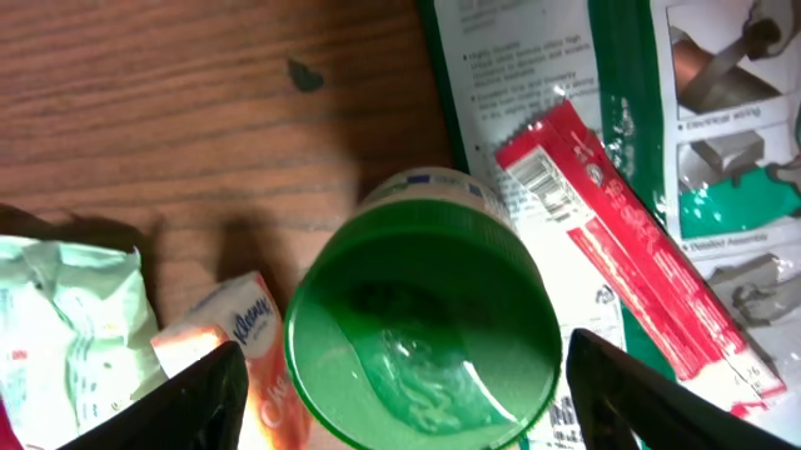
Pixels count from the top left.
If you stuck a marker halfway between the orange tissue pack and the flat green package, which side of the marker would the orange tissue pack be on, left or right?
Left.

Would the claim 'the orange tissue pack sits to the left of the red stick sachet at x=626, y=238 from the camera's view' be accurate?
Yes.

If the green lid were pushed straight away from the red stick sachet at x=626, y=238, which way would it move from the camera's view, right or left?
Left.

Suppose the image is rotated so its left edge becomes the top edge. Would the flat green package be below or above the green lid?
Below.

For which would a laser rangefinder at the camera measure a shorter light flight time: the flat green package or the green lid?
The green lid.

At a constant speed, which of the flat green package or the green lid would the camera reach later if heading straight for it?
The flat green package.

